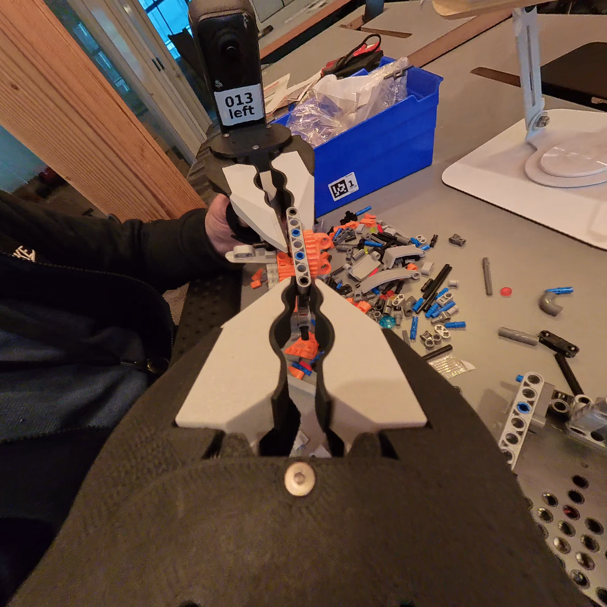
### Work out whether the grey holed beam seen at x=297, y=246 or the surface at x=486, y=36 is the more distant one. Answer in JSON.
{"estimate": "surface at x=486, y=36"}

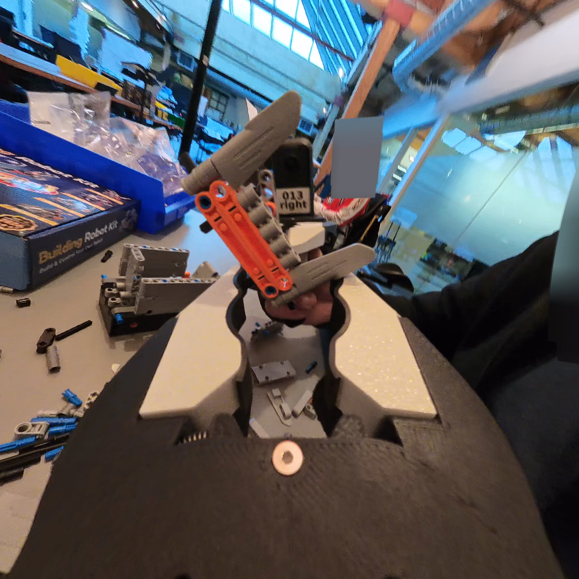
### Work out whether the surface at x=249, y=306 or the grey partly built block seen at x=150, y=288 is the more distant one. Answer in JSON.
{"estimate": "surface at x=249, y=306"}

